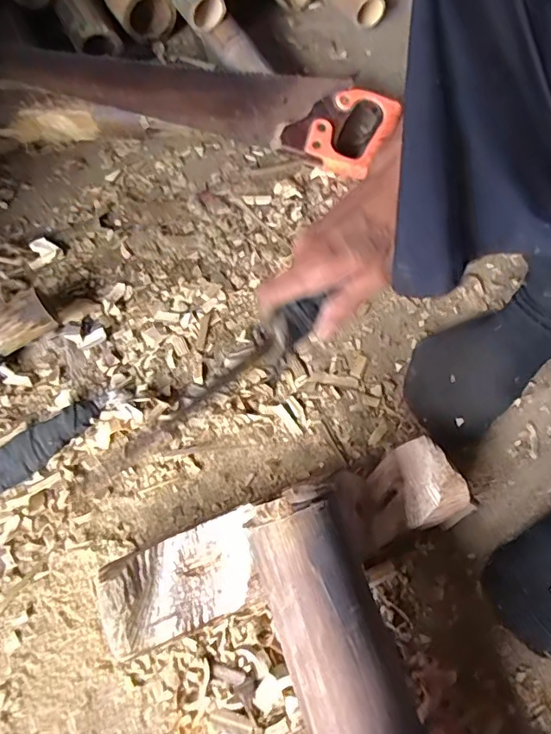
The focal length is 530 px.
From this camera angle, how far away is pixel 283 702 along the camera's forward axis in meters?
0.431

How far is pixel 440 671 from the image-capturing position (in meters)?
0.438

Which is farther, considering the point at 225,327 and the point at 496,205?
the point at 225,327

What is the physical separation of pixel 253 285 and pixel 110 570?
1.024 feet

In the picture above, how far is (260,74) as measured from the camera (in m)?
0.638

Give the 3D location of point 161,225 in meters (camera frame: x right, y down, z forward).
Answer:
(-0.129, -0.165, 0.615)

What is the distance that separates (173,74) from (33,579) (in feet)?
1.815

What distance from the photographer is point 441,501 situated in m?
0.442

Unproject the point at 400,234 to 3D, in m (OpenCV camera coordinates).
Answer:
(0.085, -0.091, 0.353)

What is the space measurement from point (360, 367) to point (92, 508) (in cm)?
28.7

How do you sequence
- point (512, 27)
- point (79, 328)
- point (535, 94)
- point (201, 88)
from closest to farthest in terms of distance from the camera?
point (512, 27) → point (535, 94) → point (79, 328) → point (201, 88)

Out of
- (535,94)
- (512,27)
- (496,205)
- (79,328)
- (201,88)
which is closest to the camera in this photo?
(512,27)

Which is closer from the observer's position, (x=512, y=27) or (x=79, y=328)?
(x=512, y=27)

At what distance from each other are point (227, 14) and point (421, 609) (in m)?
0.707

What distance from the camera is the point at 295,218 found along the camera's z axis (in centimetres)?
62.5

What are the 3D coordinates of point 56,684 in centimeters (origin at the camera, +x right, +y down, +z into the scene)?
(-17.1, 24.8, 44.3)

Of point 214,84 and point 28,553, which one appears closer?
point 28,553

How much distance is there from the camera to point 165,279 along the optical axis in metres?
0.591

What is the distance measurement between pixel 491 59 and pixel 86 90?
1.579ft

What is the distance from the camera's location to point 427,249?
348mm

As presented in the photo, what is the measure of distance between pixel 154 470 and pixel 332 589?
217 millimetres

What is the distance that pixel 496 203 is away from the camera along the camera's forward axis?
379 millimetres

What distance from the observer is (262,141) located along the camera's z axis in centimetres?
63.0
